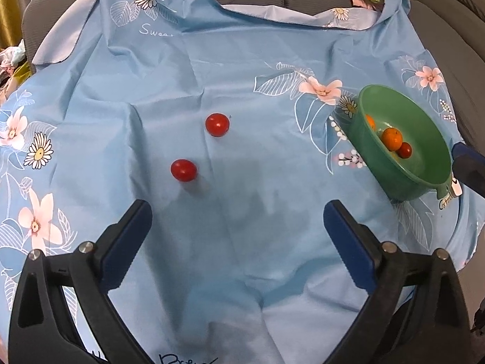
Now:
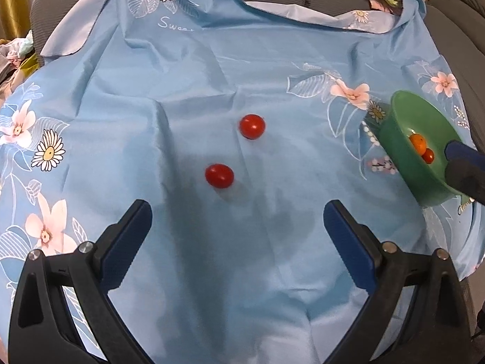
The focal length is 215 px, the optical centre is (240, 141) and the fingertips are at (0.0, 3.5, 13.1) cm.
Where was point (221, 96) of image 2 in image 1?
[189, 98]
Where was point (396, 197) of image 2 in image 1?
[364, 191]
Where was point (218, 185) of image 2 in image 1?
[182, 179]
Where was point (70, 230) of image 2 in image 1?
[56, 220]
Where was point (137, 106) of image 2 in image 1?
[115, 109]
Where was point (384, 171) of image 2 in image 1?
[350, 165]
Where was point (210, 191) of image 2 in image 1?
[175, 184]
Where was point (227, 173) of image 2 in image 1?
[190, 167]
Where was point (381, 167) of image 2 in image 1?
[348, 161]
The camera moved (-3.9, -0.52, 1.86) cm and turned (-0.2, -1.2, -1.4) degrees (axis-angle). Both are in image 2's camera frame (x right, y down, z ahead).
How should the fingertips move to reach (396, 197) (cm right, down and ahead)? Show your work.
Match in image 1: (364, 191)
Lens distortion: too large to triangulate
Depth ≈ 21.6 cm
Right of the camera ≈ 20.0 cm
Down from the camera ≈ 7.2 cm
From the fingertips = (right, down, depth) - fingertips = (20.0, 7.2, 21.6) - (0.0, 3.5, 13.1) = (20.0, 3.7, 8.5) cm
Between the fingers? no
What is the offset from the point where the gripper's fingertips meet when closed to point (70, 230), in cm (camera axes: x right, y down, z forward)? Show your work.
Match in image 1: (56, 220)
Lens distortion: too large to triangulate
Depth ≈ 15.8 cm
Right of the camera ≈ -17.8 cm
Down from the camera ≈ 9.3 cm
From the fingertips = (right, down, depth) - fingertips = (-17.8, 9.3, 15.8) - (0.0, 3.5, 13.1) = (-17.8, 5.8, 2.7) cm
Between the fingers? no
